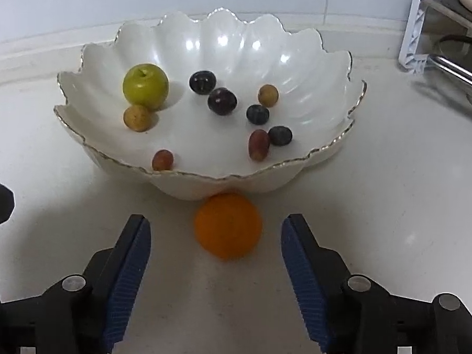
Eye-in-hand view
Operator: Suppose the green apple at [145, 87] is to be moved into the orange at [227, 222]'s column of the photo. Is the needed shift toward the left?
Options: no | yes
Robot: no
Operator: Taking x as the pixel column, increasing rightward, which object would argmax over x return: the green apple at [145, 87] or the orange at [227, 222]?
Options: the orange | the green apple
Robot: the orange
